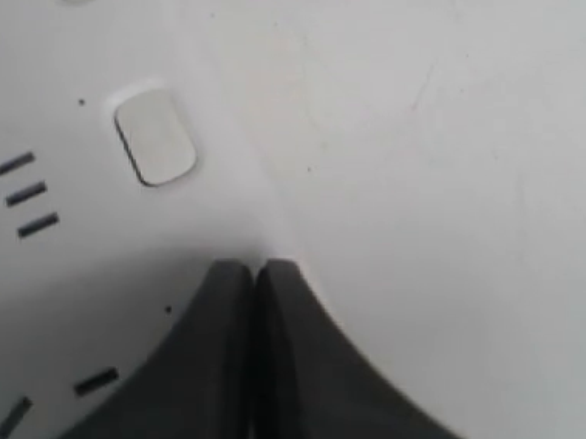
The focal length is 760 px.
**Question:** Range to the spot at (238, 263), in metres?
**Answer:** Its depth is about 0.120 m.

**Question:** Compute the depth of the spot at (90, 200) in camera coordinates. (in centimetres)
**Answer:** 12.4 cm or so.

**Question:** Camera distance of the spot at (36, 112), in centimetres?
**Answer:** Estimated at 12.7 cm.

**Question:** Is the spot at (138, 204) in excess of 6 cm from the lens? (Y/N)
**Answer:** Y

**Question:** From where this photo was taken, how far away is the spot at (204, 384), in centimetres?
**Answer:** Approximately 8.2 cm.

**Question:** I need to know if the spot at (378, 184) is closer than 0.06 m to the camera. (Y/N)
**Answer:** N

